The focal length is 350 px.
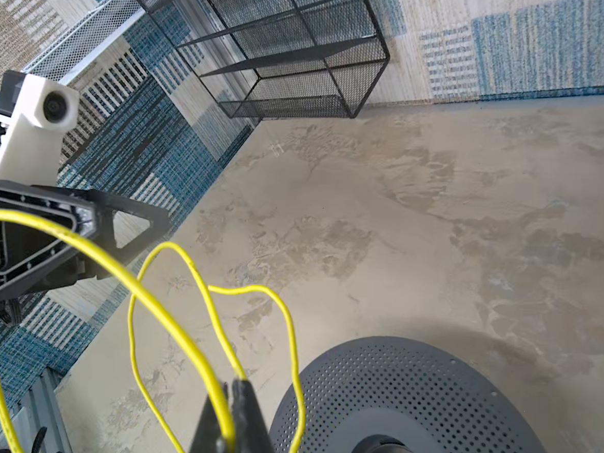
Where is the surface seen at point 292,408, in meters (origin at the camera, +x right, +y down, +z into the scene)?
(-0.013, 0.153, 0.325)

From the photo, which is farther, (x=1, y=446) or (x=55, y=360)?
(x=55, y=360)

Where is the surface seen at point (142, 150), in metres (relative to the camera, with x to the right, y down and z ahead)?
(-0.356, -0.159, 0.708)

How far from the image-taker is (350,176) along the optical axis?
0.581 metres

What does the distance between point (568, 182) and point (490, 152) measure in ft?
0.292

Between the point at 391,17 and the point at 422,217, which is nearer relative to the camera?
the point at 422,217

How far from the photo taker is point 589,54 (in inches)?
18.71

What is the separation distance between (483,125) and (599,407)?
331 mm

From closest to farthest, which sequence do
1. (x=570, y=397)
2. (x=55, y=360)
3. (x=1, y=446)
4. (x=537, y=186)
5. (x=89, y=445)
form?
(x=570, y=397) → (x=537, y=186) → (x=89, y=445) → (x=1, y=446) → (x=55, y=360)

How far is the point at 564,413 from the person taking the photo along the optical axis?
31.8 cm

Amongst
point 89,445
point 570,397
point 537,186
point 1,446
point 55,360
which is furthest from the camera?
point 55,360

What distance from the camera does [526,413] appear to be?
325 millimetres

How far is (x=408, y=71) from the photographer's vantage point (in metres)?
0.603

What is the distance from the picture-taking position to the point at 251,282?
53.4 cm

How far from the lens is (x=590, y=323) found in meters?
0.346

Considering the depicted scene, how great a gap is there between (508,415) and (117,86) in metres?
0.742

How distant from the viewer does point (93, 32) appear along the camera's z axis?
0.547m

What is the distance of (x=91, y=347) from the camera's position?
24.19 inches

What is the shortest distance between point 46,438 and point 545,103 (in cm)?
87.9

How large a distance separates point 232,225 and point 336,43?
34.3 centimetres

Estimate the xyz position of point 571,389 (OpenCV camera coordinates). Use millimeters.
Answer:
(202, 116, 325)

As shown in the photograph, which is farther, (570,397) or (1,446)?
(1,446)

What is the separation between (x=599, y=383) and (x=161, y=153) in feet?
2.418
